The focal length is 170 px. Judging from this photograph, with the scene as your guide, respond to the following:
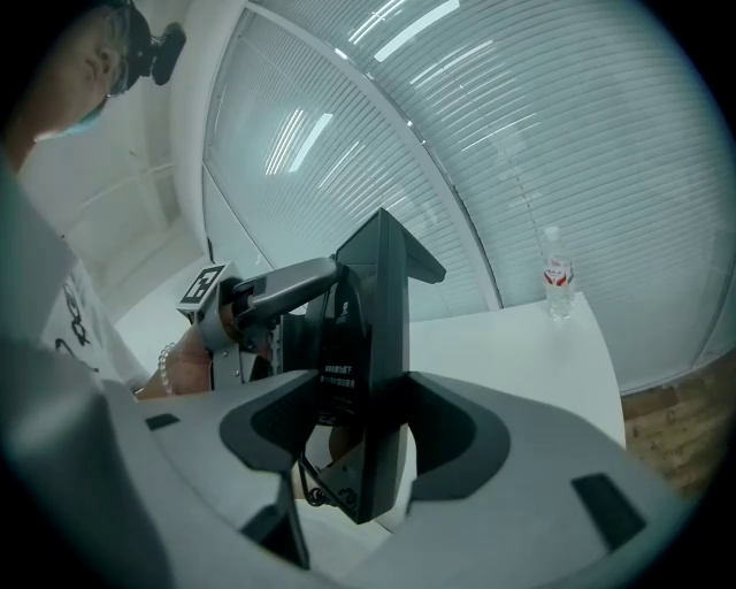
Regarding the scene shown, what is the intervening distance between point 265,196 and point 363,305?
91.8 cm

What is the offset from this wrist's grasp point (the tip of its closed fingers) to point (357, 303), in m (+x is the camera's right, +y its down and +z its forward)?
(-0.001, -0.044, 0.013)

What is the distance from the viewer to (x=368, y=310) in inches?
4.33

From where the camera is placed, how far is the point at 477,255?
412 millimetres

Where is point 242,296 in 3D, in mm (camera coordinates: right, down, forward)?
(-119, 5, 143)

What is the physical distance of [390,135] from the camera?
36.0cm

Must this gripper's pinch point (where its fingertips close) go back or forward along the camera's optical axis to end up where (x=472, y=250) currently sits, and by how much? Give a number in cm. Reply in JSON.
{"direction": "forward", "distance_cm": 30.6}

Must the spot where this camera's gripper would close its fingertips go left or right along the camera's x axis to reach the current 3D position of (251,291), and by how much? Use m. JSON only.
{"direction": "left", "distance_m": 0.102}

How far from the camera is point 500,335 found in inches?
15.50

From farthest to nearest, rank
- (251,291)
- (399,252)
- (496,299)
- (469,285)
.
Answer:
(469,285) → (496,299) → (251,291) → (399,252)

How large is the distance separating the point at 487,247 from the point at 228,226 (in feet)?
5.45

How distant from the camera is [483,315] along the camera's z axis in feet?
1.59

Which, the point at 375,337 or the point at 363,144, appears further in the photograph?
the point at 363,144

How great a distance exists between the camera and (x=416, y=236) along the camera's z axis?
1.675 feet

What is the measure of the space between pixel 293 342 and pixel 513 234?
529 millimetres

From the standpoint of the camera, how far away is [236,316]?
0.14 meters

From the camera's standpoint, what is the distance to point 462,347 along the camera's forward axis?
0.45m

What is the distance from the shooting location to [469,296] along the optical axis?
0.53 m

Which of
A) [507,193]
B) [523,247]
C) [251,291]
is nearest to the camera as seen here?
[251,291]

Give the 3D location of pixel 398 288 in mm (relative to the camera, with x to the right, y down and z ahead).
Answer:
(20, -2, 116)

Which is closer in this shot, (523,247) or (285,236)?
(523,247)

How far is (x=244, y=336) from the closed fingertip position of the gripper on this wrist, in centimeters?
11.6

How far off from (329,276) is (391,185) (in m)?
0.44

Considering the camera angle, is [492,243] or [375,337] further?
[492,243]

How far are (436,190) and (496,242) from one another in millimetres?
212

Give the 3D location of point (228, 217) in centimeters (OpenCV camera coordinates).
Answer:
(-106.0, -55.2, 105.0)

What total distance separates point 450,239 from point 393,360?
461 millimetres
